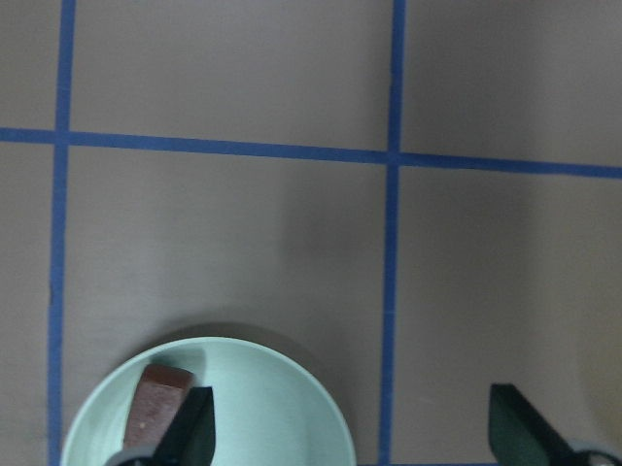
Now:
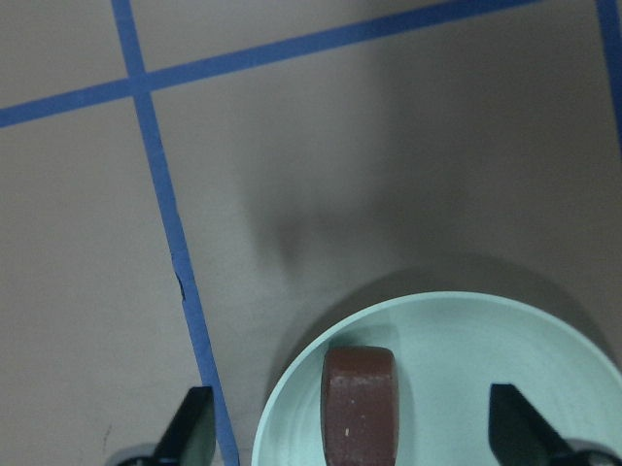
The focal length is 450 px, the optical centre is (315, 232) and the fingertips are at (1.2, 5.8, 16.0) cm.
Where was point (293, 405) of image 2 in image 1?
[113, 402]
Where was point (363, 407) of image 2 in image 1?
[157, 409]
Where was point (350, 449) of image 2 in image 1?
[141, 438]
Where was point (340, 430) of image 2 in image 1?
[138, 423]
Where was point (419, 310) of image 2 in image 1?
[225, 349]
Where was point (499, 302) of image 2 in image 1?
[279, 357]
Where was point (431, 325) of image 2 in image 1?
[231, 363]
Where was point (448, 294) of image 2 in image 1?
[247, 343]
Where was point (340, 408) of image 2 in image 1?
[141, 407]
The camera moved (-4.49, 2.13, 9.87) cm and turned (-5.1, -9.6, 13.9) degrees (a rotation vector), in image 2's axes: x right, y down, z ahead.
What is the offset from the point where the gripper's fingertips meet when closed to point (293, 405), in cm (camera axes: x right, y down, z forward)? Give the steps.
Match in image 1: (113, 402)
Lens distortion: small
Without the rotation = (113, 402) rotated by (5.1, 9.6, -13.9) degrees = (239, 382)
Disparity in x = 239 - 293 = -54 px
Pixels from centre = 239 - 315 = -76 px
Depth = (focal length * move right - pixels from centre * move ahead) / disparity = (450 * (-4.49) - (-76) * 9.87) / (-54) = (-2020.5 - (-750.12)) / (-54) = -1270.38 / (-54) = 23.5 cm
Right of the camera = (x - centre x) * depth / focal length = (293 - 315) * 23.5 / 450 = -1.1 cm
Down from the camera = (y - centre y) * depth / focal length = (405 - 232) * 23.5 / 450 = 9.0 cm
From the fingertips = (right, down, depth) - fingertips = (-1.1, 9.0, 23.5) - (1.2, 5.8, 16.0) = (-2.3, 3.2, 7.5) cm
Between the fingers? no
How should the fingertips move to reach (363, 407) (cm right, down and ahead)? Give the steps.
Match in image 1: (157, 409)
Lens distortion: small
Without the rotation = (157, 409) rotated by (5.1, 9.6, -13.9) degrees = (279, 381)
Disparity in x = 279 - 363 = -84 px
Pixels from centre = 279 - 315 = -36 px
Depth = (focal length * move right - pixels from centre * move ahead) / disparity = (450 * (-4.49) - (-36) * 9.87) / (-84) = (-2020.5 - (-355.32)) / (-84) = -1665.18 / (-84) = 19.8 cm
Right of the camera = (x - centre x) * depth / focal length = (363 - 315) * 19.8 / 450 = 2.1 cm
Down from the camera = (y - centre y) * depth / focal length = (407 - 232) * 19.8 / 450 = 7.7 cm
From the fingertips = (right, down, depth) - fingertips = (2.1, 7.7, 19.8) - (1.2, 5.8, 16.0) = (0.9, 1.9, 3.8) cm
Between the fingers? no
